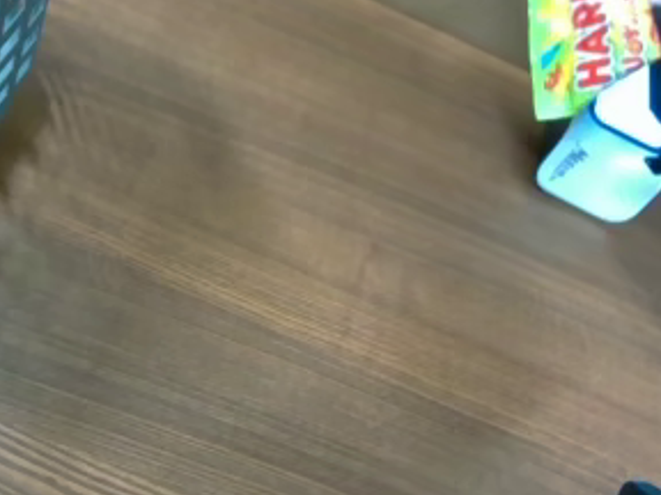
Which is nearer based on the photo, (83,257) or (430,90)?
(83,257)

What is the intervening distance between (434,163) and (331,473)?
280mm

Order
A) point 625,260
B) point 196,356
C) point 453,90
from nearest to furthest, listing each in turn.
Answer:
point 196,356 < point 625,260 < point 453,90

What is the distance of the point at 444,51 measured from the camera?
70.0 centimetres

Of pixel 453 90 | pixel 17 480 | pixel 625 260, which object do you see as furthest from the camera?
pixel 453 90

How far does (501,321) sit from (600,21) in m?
0.215

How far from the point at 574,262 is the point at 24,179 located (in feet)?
1.350

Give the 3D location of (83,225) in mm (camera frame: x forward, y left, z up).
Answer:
(447, 153, 14)

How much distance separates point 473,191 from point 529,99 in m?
0.152

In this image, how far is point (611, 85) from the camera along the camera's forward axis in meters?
0.562

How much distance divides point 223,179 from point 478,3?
0.324 metres

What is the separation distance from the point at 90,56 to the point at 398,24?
296 millimetres

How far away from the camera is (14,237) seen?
42.4 centimetres

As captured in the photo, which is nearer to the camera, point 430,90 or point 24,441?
point 24,441

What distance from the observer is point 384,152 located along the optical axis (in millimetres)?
591

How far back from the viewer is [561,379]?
1.726 feet

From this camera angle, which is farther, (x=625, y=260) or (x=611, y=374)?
(x=625, y=260)

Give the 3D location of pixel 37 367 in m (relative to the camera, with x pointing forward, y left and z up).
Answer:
(0.386, 0.158, -0.065)

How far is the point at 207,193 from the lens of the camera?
50.0 centimetres

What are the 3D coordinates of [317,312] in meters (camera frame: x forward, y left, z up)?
(0.480, 0.009, -0.042)

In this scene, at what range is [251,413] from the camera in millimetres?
421

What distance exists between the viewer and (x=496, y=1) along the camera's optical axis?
27.18 inches

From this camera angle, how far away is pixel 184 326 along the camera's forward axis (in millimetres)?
436
